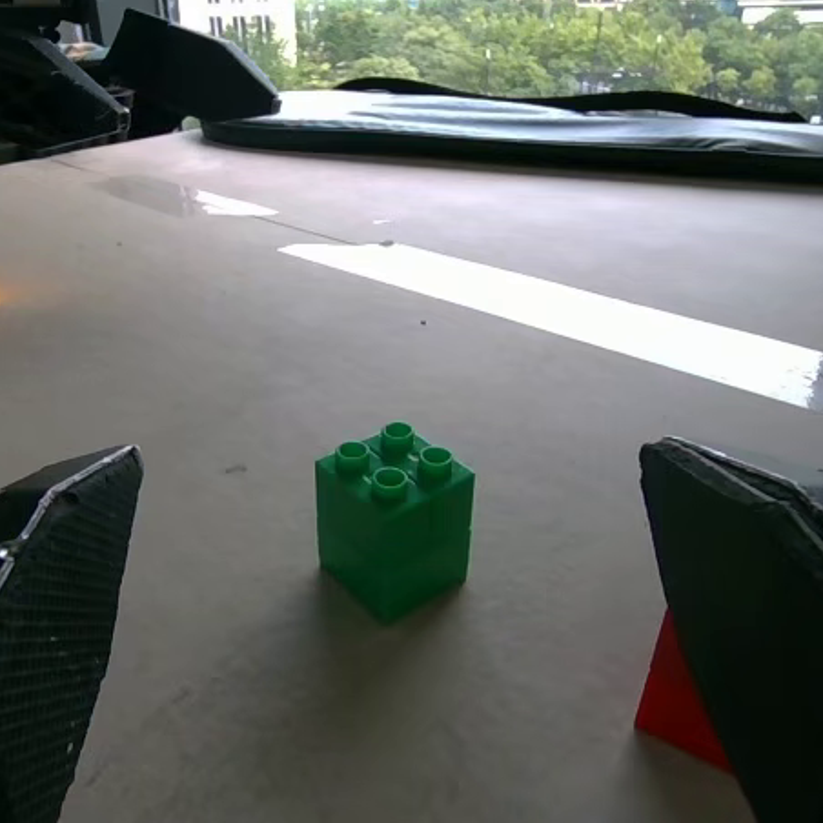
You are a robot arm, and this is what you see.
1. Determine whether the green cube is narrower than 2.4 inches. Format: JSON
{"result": true}
